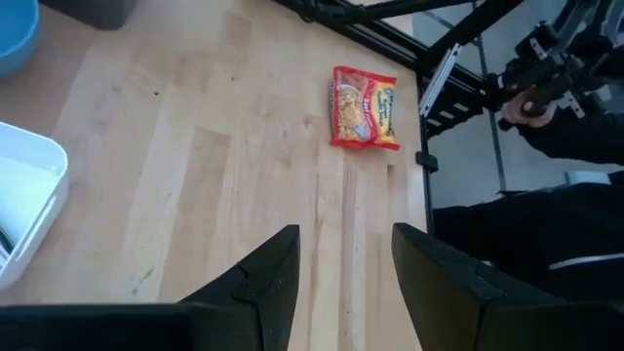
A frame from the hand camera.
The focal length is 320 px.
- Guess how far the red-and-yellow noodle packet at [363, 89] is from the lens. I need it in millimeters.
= 543
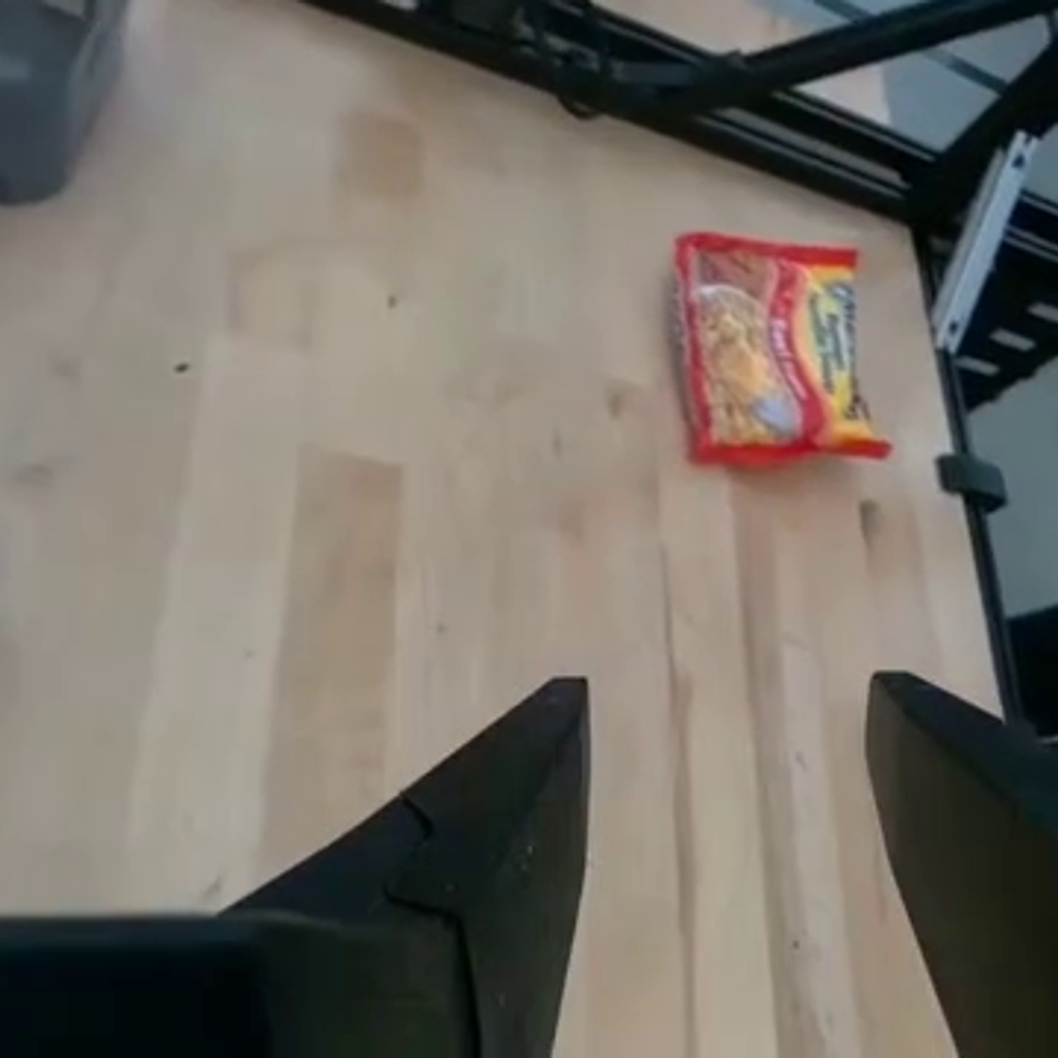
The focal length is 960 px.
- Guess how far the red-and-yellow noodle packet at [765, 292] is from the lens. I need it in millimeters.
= 564
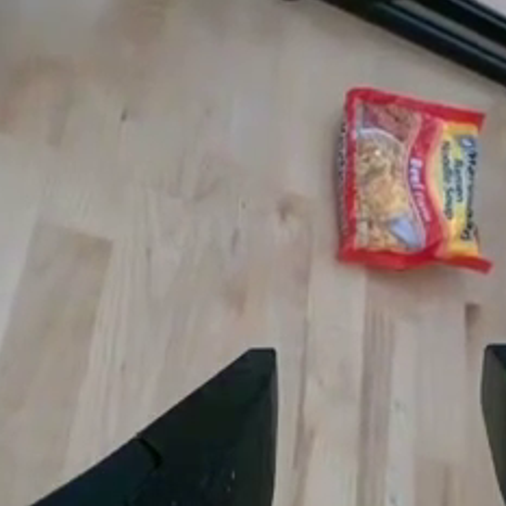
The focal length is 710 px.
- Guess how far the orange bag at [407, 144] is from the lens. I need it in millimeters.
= 550
